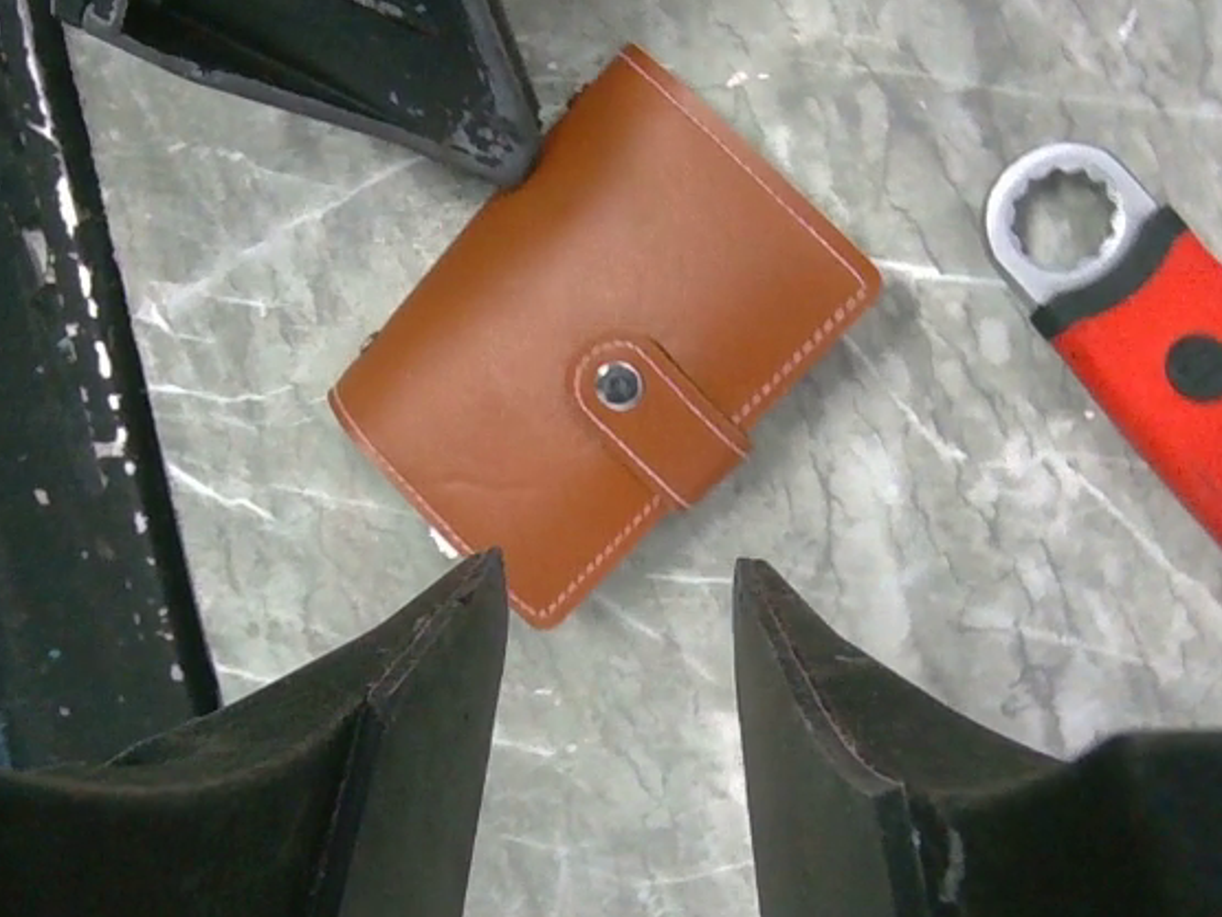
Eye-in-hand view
> How wide is the brown wallet @ (649, 284) from the gripper's point of view?
4.0 inches
> In this picture, how far from the camera is the brown wallet @ (649, 284)?
7.7 inches
